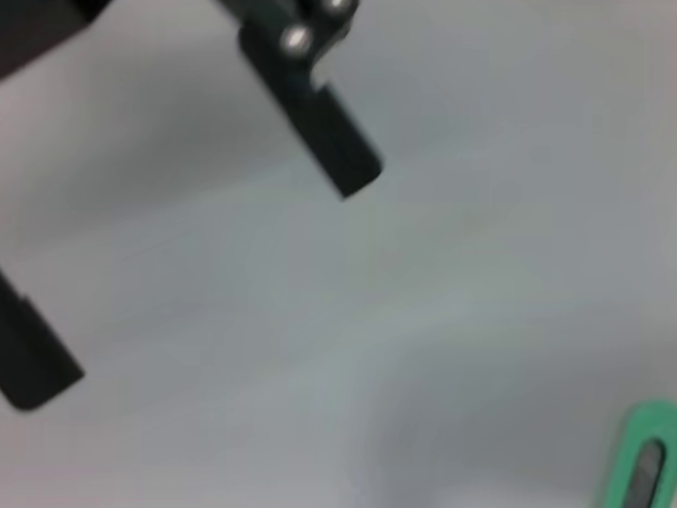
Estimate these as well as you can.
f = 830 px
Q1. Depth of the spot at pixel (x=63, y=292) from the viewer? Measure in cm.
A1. Around 23.7 centimeters.

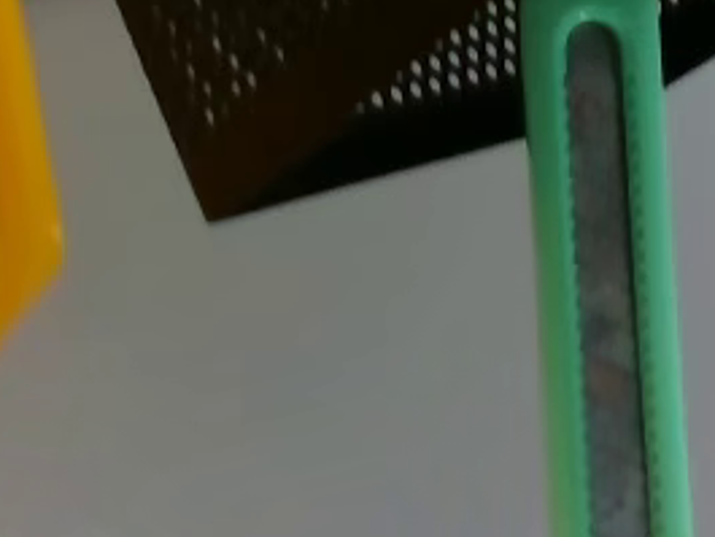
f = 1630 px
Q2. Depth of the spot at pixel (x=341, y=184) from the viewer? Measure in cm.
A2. Around 19.8 centimeters.

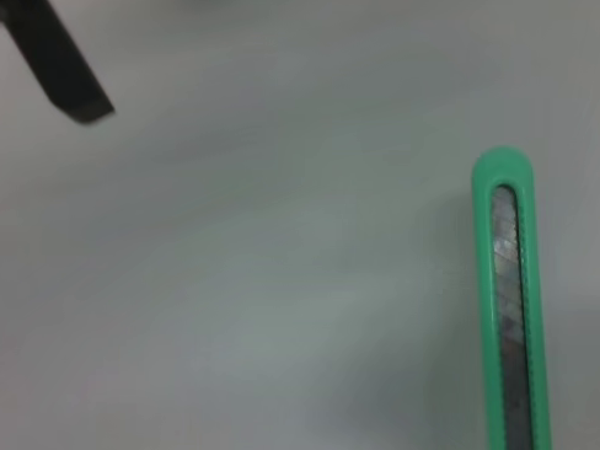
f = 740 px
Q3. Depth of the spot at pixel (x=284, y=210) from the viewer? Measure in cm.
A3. Around 23.8 centimeters.

